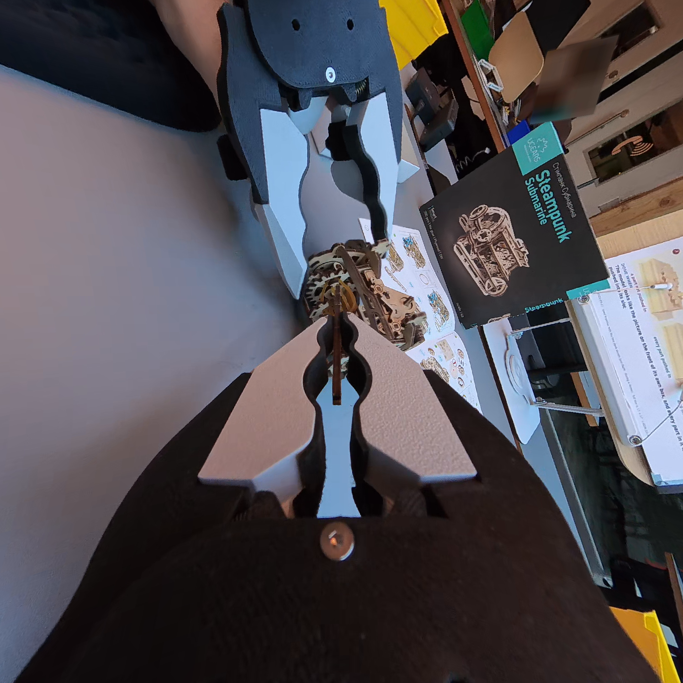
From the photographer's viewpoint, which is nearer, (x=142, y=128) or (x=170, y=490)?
(x=170, y=490)

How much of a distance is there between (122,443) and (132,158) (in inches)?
6.18

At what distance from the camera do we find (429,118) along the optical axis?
0.557 m

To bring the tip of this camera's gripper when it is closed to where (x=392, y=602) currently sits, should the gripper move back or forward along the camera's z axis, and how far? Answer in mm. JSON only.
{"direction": "back", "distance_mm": 110}

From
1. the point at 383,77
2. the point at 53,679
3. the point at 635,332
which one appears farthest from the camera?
the point at 635,332

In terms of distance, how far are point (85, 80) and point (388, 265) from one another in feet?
0.865

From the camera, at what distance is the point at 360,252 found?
206 mm

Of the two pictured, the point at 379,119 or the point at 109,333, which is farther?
the point at 379,119

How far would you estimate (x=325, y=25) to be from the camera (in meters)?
0.130

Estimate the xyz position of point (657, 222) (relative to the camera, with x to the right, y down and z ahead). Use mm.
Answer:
(406, -153, 368)

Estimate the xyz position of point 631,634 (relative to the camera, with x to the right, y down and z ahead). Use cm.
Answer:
(33.5, 33.9, 33.1)

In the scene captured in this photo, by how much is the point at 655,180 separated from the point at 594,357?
14.673 ft

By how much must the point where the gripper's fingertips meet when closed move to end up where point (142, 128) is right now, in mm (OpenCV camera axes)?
(-119, -116, 20)

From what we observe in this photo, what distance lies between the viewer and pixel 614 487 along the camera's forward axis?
186.57 inches

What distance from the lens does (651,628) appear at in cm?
34.4

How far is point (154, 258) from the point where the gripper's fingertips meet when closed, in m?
0.108

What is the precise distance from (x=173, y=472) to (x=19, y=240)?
5.40 inches

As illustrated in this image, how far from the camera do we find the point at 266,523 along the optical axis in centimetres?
5.2

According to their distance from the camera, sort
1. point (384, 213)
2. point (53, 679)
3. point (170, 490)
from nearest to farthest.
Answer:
point (53, 679), point (170, 490), point (384, 213)

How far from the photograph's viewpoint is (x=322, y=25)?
0.423ft

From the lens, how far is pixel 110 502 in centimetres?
12.2

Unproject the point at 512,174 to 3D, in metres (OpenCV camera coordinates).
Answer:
(0.208, -0.204, 0.349)

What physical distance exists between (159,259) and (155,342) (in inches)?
1.90

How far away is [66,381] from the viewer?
0.122 m

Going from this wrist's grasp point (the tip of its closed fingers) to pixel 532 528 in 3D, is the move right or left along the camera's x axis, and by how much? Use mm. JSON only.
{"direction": "right", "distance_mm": 38}

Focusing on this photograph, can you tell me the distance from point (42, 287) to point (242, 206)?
0.417 feet

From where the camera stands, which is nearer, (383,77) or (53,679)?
(53,679)
